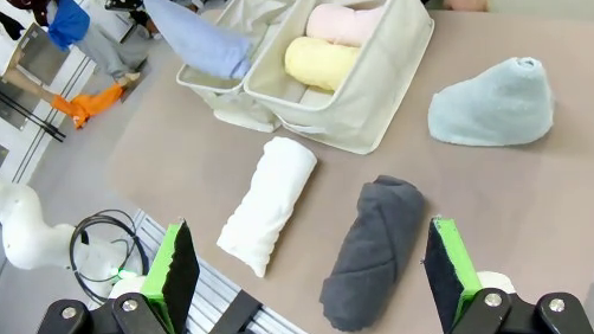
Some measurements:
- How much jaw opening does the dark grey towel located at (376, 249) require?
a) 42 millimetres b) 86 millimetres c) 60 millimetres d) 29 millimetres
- b)
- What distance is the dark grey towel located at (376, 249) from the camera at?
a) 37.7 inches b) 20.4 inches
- b)
